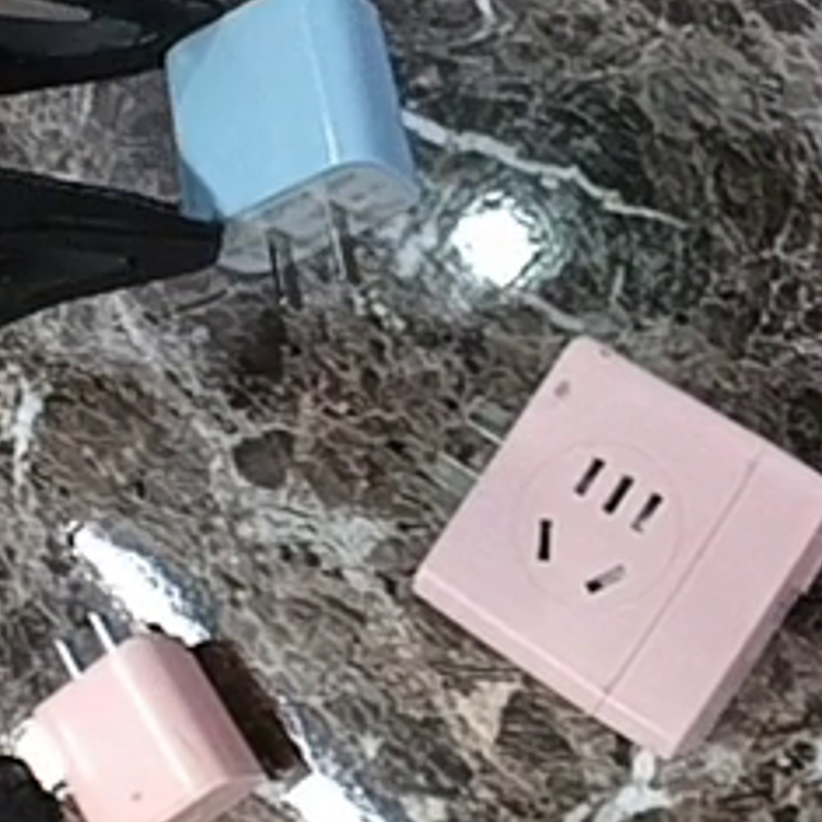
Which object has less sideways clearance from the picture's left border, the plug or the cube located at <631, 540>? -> the plug
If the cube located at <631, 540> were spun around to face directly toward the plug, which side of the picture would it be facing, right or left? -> left
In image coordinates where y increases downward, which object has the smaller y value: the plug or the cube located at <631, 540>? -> the plug
